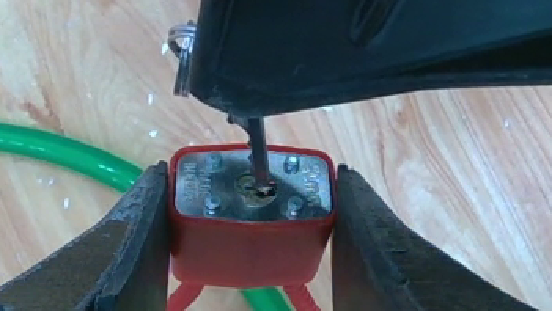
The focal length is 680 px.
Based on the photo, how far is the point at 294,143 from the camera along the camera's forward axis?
10.72 inches

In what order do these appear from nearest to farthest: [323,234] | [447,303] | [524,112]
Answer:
1. [447,303]
2. [323,234]
3. [524,112]

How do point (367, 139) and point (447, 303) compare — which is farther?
point (367, 139)

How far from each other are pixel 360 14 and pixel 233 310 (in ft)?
0.662

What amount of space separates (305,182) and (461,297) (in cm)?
5.6

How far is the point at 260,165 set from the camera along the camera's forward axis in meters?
0.134

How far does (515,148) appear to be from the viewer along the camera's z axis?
0.886 feet

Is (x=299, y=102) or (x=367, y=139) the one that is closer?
(x=299, y=102)

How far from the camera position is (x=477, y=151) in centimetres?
27.1

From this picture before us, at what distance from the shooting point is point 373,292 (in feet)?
0.302

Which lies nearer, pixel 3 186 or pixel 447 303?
pixel 447 303

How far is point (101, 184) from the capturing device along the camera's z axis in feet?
0.904

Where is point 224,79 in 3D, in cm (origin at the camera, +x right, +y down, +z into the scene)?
(-0.9, -1.3, 11.2)

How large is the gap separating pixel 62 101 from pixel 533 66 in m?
0.224

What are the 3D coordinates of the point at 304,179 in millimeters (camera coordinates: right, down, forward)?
(6, 5, 136)

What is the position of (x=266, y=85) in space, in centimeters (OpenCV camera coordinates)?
(-0.2, -1.2, 11.0)

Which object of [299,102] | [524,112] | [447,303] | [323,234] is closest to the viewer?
[447,303]

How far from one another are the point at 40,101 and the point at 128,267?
0.204m

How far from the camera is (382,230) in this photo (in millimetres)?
109

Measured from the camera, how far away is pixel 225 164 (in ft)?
0.448

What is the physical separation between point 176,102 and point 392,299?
20.2 centimetres

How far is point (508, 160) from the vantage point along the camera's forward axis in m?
0.270

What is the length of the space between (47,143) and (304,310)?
0.136 metres
